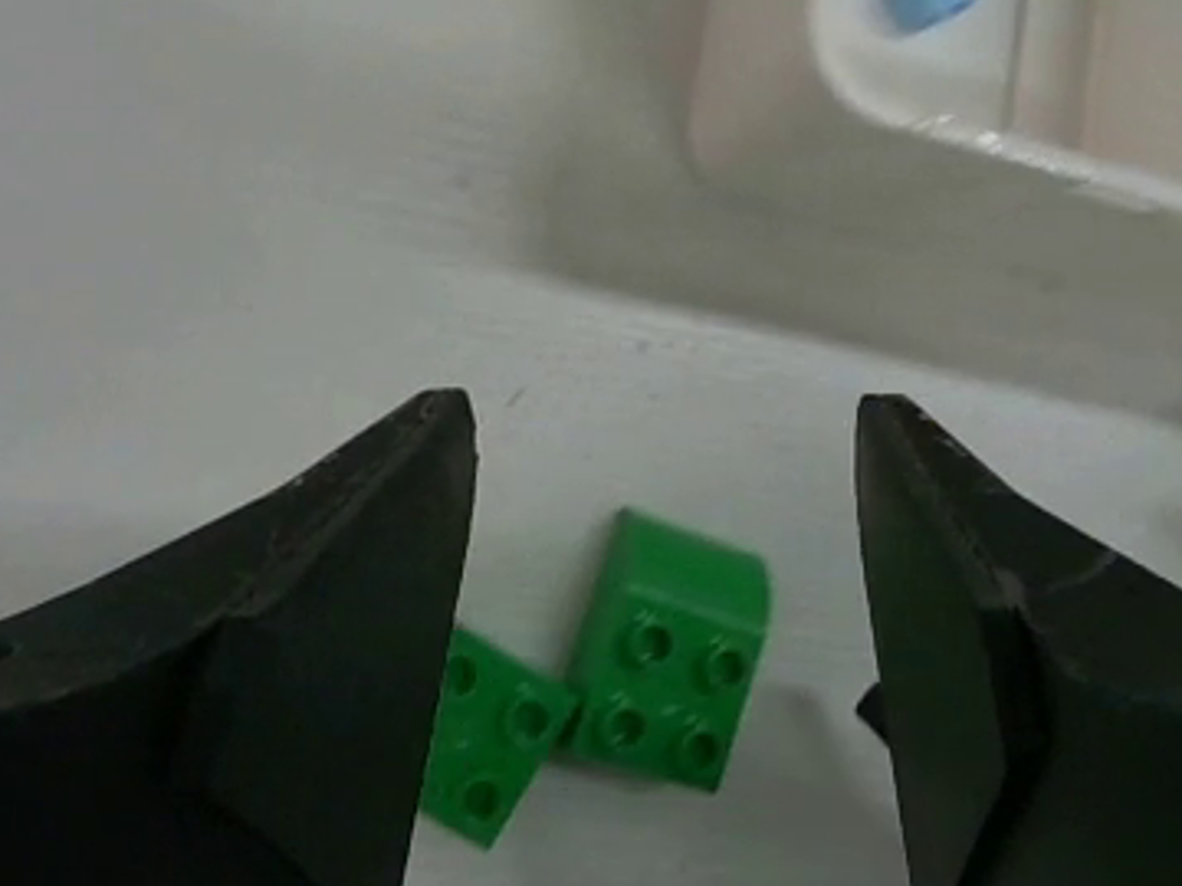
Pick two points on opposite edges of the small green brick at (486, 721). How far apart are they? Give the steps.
Physical size ≈ 3.0 cm
Edge pixels: (432, 818), (521, 661)
Apparent size = √((521 − 432)² + (818 − 661)²) = 180 px
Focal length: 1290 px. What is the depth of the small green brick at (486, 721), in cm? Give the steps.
Distance = focal length × physical size / apparent size = 1290 × 3.0 / 180 = 21.5 cm
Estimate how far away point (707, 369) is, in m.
0.276
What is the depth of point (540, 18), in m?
0.271
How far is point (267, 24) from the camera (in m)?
0.250
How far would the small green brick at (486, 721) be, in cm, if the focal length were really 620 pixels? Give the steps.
Distance = focal length × physical size / apparent size = 620 × 3.0 / 180 = 10.3 cm
